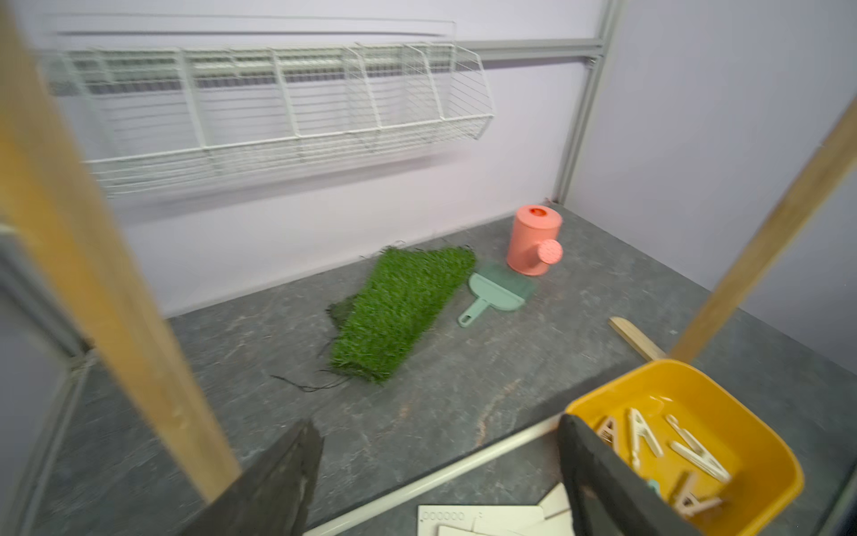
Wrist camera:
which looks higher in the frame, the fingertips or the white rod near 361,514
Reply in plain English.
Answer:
The fingertips are higher in the frame.
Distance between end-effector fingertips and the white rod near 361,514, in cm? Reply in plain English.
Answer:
The gap is 33.3 centimetres.
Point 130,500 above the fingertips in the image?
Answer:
No.
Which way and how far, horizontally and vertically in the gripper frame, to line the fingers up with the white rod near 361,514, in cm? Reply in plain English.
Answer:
Go 8.0 centimetres to the left and 30.0 centimetres down.
